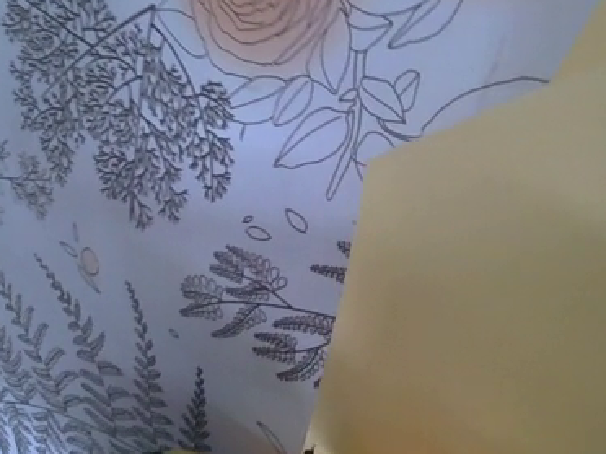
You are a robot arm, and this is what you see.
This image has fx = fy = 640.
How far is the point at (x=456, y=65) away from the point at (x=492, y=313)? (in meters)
0.035 meters
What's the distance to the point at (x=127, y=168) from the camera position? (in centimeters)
14.3 centimeters
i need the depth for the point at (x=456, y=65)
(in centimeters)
8.9 centimeters
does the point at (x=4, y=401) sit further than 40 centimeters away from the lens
no
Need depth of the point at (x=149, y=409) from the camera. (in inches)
6.3 inches
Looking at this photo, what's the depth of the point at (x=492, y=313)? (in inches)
3.5 inches
